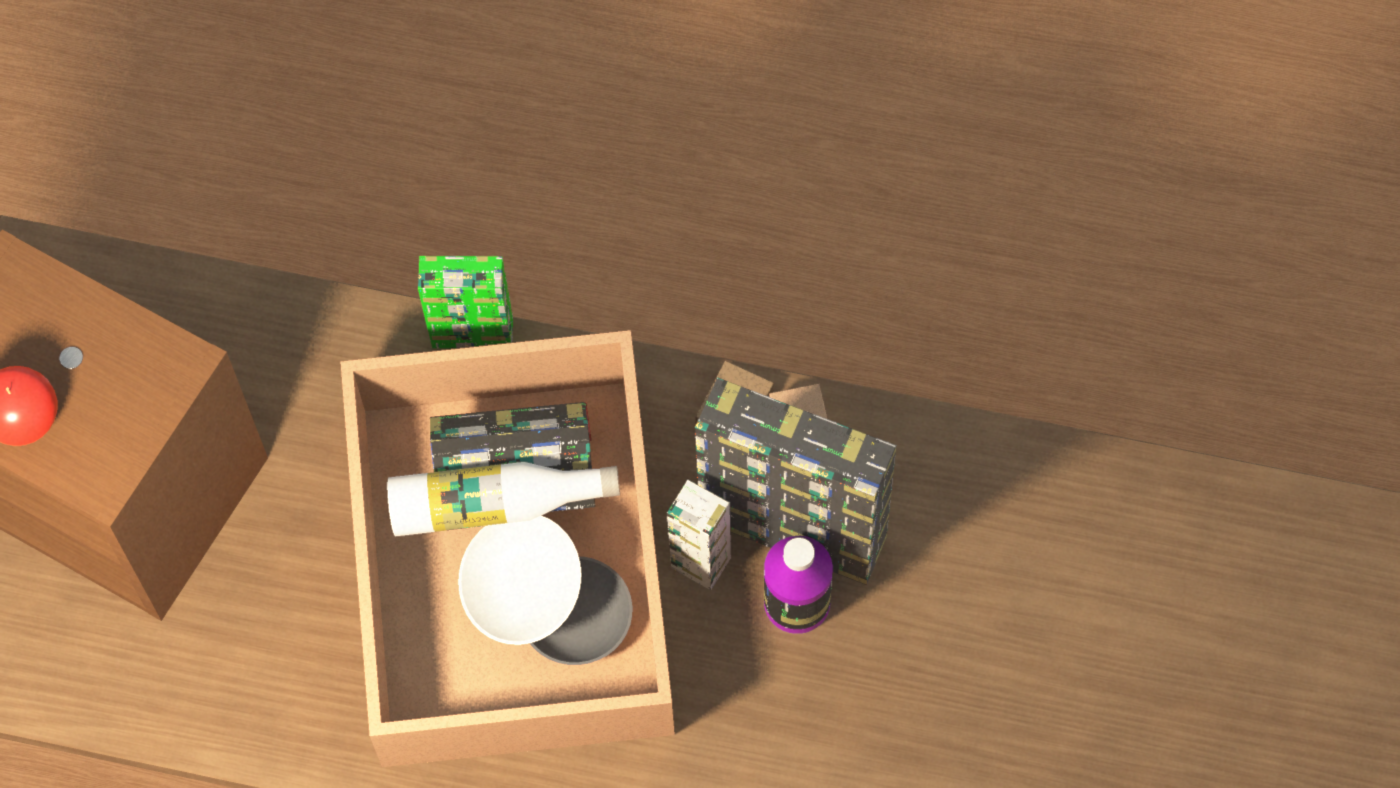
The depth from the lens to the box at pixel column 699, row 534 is 3.45 meters.
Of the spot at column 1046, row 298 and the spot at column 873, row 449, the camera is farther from the spot at column 1046, row 298.
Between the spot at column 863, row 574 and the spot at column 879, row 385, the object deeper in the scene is the spot at column 879, row 385.
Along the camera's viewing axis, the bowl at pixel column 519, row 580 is 3.56 meters out.
